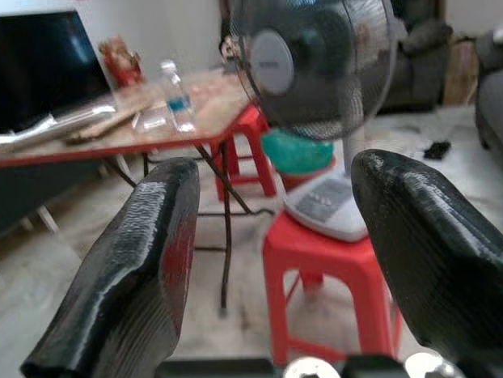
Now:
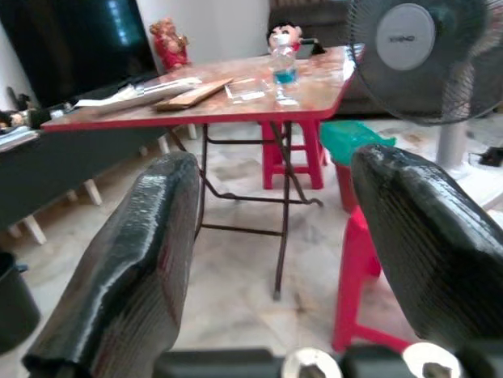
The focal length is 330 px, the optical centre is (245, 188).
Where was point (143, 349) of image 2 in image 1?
on the gripper
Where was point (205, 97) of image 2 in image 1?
[113, 127]
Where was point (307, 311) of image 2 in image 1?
[252, 326]
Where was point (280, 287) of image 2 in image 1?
[226, 304]
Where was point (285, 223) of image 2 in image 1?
[228, 238]
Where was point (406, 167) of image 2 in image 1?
on the gripper
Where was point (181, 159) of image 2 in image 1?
on the gripper
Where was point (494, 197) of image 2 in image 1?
hidden
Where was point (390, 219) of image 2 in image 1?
on the gripper
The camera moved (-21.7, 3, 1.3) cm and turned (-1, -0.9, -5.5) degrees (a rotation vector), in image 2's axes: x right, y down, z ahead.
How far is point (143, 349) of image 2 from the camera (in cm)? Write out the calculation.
In image 1: it moves with the camera, so can't triangulate
Depth by eye ≈ 6.3 cm
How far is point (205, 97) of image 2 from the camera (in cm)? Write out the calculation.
In image 1: (113, 127)
Lens distortion: small
Without the rotation = (113, 127) rotated by (1, 0.9, 5.5) degrees = (125, 109)
Disparity in x = 125 - 205 = -80 px
Pixels from centre = 125 - 245 = -120 px
Depth = (focal length × move right - pixels from centre × move ahead) / disparity = (330 × (-21.7) - (-120) × 1.3) / (-80) = (-7161 - (-156)) / (-80) = -7005 / (-80) = 87.6 cm
